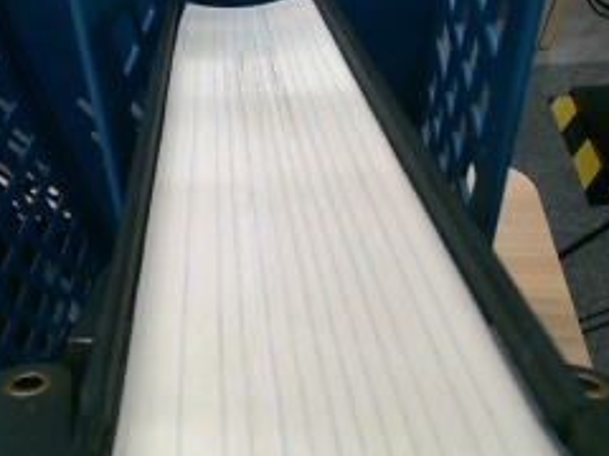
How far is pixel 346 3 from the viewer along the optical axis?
0.662ft

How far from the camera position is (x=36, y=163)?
0.774 ft

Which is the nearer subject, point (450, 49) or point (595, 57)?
point (450, 49)

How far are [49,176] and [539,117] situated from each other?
51.54 inches

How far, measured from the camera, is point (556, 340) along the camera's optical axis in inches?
12.16

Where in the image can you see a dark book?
(308, 292)

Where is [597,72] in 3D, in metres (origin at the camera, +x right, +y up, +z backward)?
(0.690, 0.371, -1.452)

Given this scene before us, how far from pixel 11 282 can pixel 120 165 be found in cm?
14.7

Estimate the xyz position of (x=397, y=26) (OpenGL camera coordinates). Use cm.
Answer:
(3.2, 7.2, -20.6)

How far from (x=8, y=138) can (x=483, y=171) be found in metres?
0.180

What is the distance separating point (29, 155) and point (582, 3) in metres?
1.648

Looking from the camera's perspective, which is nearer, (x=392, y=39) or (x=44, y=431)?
(x=44, y=431)

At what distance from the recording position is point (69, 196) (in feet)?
0.856

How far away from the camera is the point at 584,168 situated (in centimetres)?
126.2

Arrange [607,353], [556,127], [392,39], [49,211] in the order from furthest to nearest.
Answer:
[556,127] > [607,353] > [49,211] > [392,39]

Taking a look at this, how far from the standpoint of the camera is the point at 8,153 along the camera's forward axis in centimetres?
21.1

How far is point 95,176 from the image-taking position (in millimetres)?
270

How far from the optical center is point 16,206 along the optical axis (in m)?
0.219
